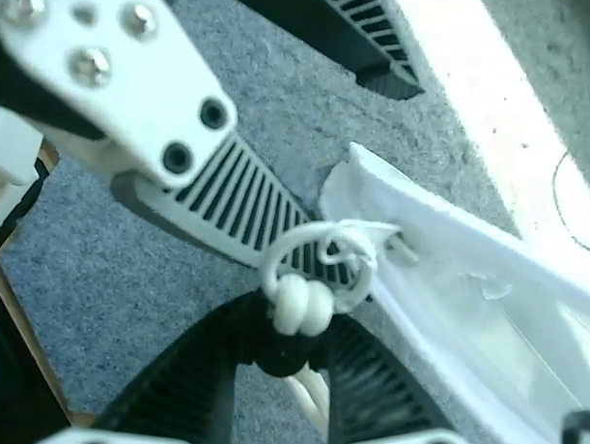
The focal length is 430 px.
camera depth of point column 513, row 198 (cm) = 31.5
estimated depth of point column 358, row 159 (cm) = 28.5
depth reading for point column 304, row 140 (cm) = 28.8
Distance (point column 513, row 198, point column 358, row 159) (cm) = 12.4
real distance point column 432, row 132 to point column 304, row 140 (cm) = 9.5
